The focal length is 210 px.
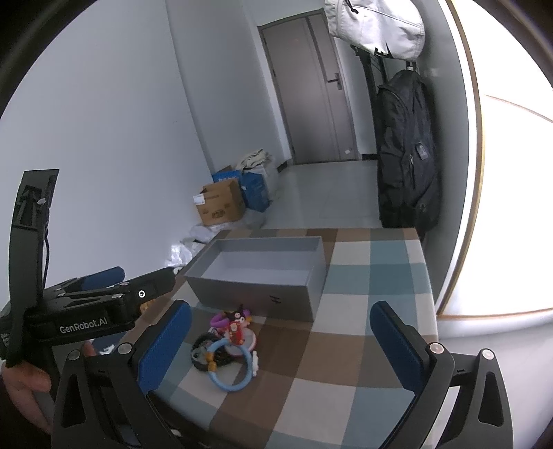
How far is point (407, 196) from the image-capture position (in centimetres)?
44.9

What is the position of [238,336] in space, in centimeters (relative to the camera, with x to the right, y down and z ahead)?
(-4.7, 10.5, 21.0)

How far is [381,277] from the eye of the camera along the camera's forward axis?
10.94 inches

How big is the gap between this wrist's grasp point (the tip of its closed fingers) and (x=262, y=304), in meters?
0.14

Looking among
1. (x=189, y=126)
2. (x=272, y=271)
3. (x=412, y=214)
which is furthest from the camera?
(x=189, y=126)

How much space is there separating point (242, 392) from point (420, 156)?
539 millimetres

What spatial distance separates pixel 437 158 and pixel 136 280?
1.882 ft

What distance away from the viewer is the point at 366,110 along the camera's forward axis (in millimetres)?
1947

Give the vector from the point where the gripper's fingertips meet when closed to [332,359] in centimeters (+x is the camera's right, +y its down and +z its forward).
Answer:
(5.2, 9.0, 6.9)

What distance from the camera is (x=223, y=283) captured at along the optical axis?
0.848 feet

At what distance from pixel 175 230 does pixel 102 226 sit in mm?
475

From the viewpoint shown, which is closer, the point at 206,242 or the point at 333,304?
the point at 333,304

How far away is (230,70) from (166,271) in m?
2.14

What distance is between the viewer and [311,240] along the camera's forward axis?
0.979 ft

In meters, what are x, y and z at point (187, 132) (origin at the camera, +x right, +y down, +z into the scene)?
(-0.630, -0.717, 1.194)

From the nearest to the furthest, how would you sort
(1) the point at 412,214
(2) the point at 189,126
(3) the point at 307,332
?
(3) the point at 307,332
(1) the point at 412,214
(2) the point at 189,126

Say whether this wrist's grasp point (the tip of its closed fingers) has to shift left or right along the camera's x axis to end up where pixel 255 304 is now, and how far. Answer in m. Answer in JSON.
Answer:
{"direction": "left", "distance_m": 0.034}

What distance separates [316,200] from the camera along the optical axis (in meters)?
1.61

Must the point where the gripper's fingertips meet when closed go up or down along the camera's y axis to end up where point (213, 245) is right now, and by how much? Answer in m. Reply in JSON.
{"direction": "up", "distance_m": 0.027}

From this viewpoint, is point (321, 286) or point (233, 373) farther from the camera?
point (321, 286)

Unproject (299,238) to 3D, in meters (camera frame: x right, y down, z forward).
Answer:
(0.025, -0.002, 0.303)

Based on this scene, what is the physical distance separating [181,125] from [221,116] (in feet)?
1.61

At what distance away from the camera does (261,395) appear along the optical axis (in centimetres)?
17.6

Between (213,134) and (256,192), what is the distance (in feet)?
1.95

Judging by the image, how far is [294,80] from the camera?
2021mm

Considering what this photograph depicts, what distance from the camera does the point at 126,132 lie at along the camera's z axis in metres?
0.80

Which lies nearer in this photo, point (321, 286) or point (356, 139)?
point (321, 286)
